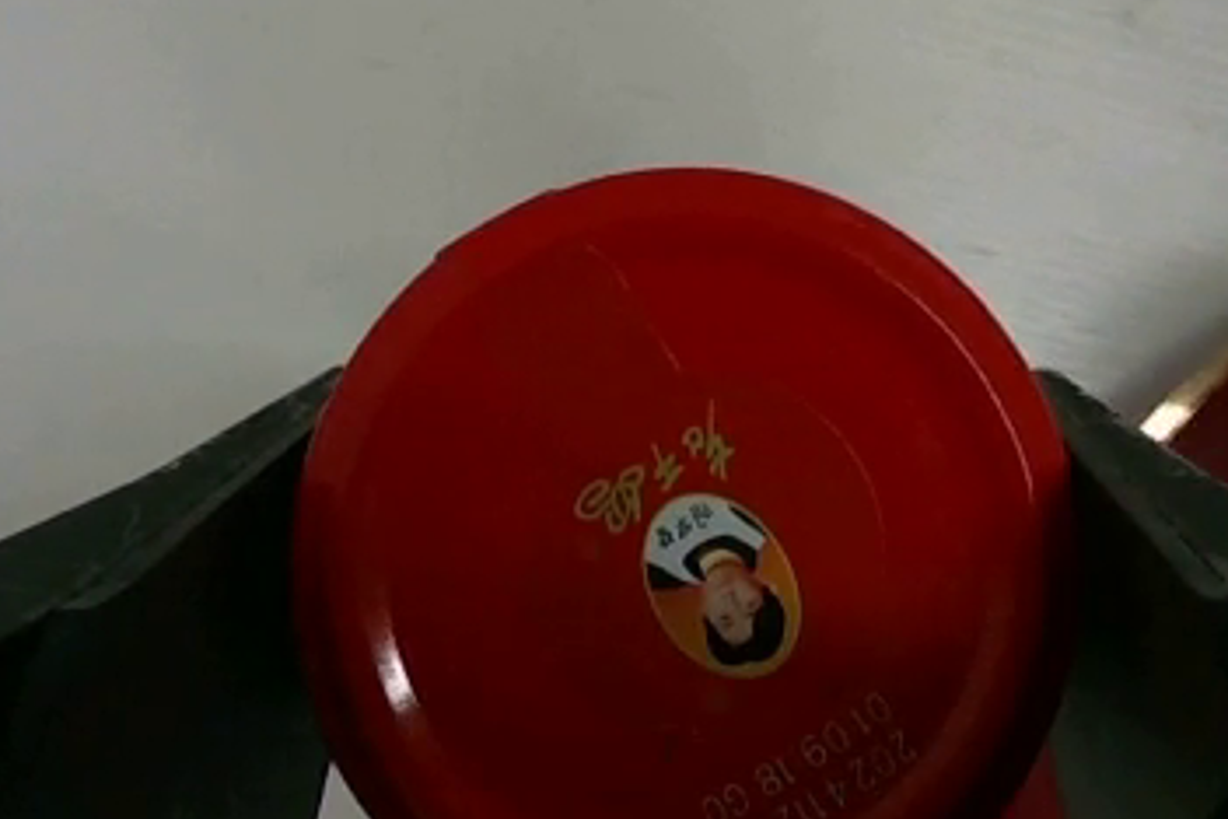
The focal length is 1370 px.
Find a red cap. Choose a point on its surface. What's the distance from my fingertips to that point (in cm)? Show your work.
Where the fingertips would meet: pixel (693, 402), depth ≈ 14.9 cm
Red cap: pixel (680, 526), depth ≈ 11.0 cm
Ahead = object depth - fingertip depth = 11.0 - 14.9 = -3.9 cm
Right of the fingertips ≈ 0.0 cm
Down from the fingertips ≈ 0.6 cm
Straight-line distance = √(ahead² + right² + down²) = √((-3.9)² + 0.0² + 0.6²) = 3.9 cm
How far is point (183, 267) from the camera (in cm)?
27.5
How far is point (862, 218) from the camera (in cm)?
11.7
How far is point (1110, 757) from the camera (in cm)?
10.9
